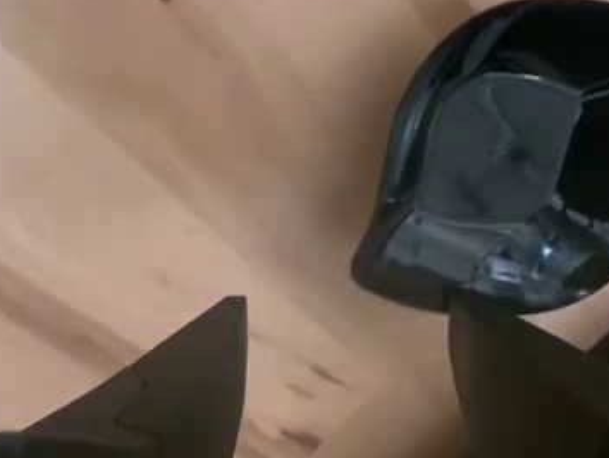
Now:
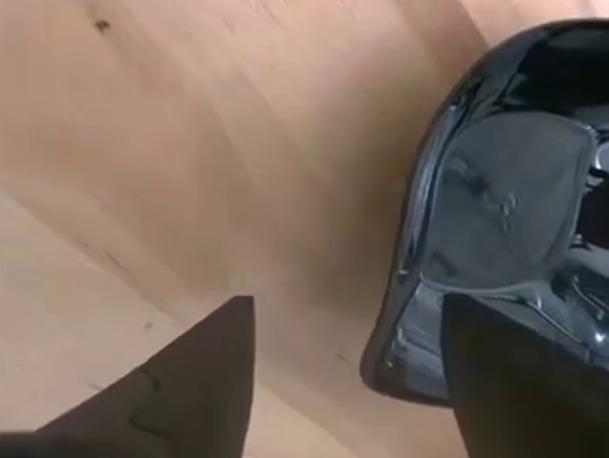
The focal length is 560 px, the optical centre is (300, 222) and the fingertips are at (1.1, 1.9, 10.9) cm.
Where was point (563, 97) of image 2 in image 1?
[545, 63]
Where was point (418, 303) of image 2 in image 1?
[409, 226]
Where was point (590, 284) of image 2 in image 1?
[566, 228]
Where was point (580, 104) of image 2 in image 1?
[561, 69]
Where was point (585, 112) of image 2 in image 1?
[567, 77]
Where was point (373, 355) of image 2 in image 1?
[358, 259]
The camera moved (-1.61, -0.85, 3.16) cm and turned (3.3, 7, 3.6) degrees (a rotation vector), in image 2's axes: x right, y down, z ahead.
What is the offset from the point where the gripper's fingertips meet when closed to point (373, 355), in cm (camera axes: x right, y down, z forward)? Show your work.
Same point in image 1: (358, 259)
Lens distortion: small
Without the rotation = (358, 259) rotated by (-3.3, -7, -3.6) degrees = (293, 290)
Shift in x = 293 - 373 = -80 px
Pixels from centre = 293 - 300 = -7 px
Depth = (focal length · move right - pixels from centre · move ahead) / shift = (560 · (-1.61) - (-7) · 3.16) / (-80) = (-901.6 - (-22.12)) / (-80) = -879.48 / (-80) = 11.0 cm
Right of the camera = (x - centre x) · depth / focal length = (373 - 300) · 11.0 / 560 = 1.4 cm
Down from the camera = (y - centre y) · depth / focal length = (355 - 222) · 11.0 / 560 = 2.6 cm
Offset = (right, down, depth) - fingertips = (1.4, 2.6, 11.0) - (1.1, 1.9, 10.9) = (0.3, 0.7, 0.1) cm
Would the fingertips close on that exact spot? yes
